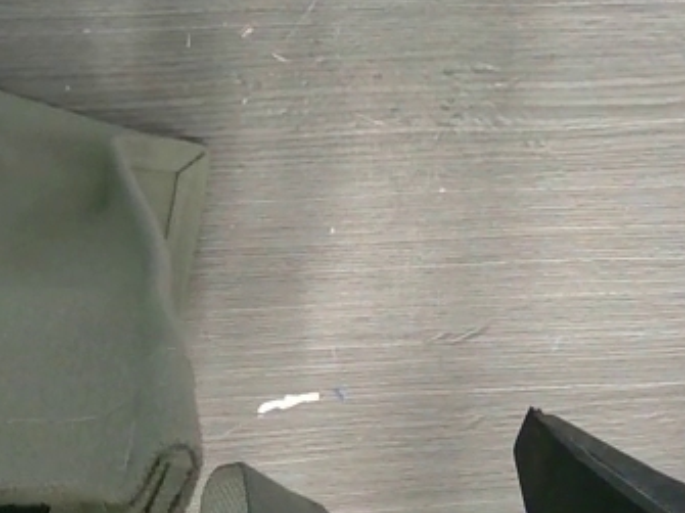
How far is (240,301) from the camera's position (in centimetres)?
38.8

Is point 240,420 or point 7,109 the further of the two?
point 240,420

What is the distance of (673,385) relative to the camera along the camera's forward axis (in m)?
0.431

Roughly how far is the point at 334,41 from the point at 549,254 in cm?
14.5

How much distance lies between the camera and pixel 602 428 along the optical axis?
43.3cm

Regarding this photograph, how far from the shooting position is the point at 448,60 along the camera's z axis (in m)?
0.370

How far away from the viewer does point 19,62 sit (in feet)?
1.135

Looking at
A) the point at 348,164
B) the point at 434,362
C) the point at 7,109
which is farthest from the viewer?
the point at 434,362

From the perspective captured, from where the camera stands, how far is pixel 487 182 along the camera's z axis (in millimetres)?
387

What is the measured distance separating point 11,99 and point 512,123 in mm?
223

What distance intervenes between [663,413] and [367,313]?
0.571ft

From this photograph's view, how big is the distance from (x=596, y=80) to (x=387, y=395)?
0.180 meters

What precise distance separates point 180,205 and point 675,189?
0.236m

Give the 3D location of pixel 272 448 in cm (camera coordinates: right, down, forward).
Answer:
(-3.6, 10.1, 41.3)

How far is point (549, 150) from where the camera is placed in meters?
0.387

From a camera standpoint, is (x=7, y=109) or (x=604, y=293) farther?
(x=604, y=293)

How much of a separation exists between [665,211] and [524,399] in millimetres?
116

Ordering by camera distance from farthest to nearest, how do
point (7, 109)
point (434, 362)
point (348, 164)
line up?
point (434, 362), point (348, 164), point (7, 109)

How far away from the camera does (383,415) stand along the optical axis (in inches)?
16.33

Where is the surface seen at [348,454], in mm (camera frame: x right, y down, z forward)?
(3, 105, 419)

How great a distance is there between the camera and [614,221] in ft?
1.315

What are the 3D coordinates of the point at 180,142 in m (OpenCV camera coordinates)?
(-0.072, -0.050, 0.357)

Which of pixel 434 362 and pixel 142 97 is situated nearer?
pixel 142 97
